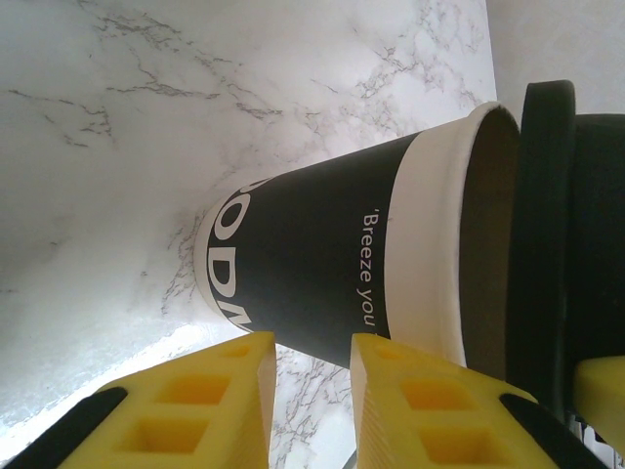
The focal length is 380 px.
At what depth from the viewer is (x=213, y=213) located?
0.155 metres

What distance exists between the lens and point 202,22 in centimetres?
15.9

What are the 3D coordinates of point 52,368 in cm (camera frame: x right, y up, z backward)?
(-7.9, -4.1, -11.5)

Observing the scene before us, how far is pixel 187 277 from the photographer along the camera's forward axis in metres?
0.151

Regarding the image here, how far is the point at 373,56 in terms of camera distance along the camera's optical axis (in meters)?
0.268

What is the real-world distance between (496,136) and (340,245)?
0.055 m

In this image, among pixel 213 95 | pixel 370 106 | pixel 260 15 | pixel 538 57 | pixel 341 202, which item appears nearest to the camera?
pixel 341 202

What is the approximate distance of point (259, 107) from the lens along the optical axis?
0.602ft

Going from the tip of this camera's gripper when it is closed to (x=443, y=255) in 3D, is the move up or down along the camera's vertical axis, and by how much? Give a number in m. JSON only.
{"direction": "up", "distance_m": 0.025}

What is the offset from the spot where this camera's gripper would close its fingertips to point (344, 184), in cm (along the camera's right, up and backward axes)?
(0.8, 4.3, -1.0)

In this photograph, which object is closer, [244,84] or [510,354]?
[510,354]

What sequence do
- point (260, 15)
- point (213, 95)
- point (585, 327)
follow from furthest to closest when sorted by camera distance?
1. point (260, 15)
2. point (213, 95)
3. point (585, 327)

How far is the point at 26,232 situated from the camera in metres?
0.111

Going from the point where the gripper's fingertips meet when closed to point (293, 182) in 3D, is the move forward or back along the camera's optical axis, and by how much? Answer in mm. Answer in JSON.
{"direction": "forward", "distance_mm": 32}

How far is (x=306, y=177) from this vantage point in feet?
0.406

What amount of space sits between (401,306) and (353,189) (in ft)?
0.111

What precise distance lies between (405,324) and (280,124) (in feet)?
0.453

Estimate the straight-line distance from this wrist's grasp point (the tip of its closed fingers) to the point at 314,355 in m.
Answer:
0.027

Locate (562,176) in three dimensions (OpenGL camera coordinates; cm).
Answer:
(4.5, 1.0, -6.7)

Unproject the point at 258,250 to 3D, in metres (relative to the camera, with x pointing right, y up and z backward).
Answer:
(-0.017, -0.006, -0.121)

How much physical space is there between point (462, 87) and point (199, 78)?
34.5 cm

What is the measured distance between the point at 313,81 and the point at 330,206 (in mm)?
137

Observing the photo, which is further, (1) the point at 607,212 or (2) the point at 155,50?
(2) the point at 155,50

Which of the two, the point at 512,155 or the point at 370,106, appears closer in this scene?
the point at 512,155

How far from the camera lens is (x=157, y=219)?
0.142 m

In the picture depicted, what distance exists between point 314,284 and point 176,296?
70 millimetres

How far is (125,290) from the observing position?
0.133 metres
